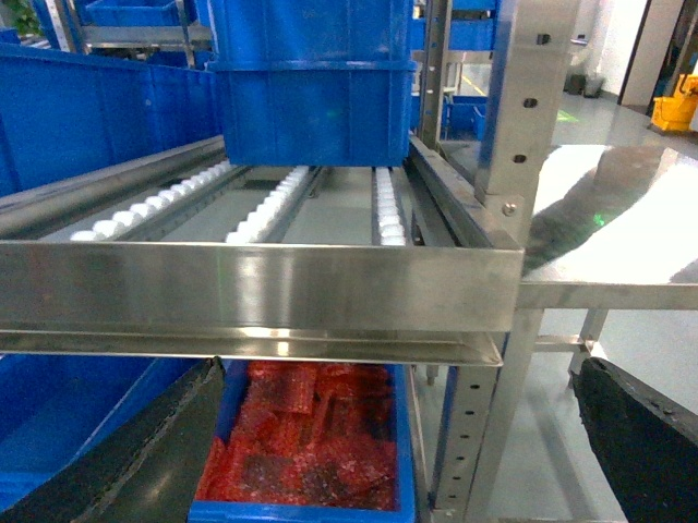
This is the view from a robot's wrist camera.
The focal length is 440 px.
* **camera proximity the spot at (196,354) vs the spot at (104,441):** The spot at (104,441).
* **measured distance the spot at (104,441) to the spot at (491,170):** 15 in.
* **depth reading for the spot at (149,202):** 21 in.
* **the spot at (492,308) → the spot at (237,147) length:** 24 in.
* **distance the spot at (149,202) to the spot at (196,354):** 11 in.
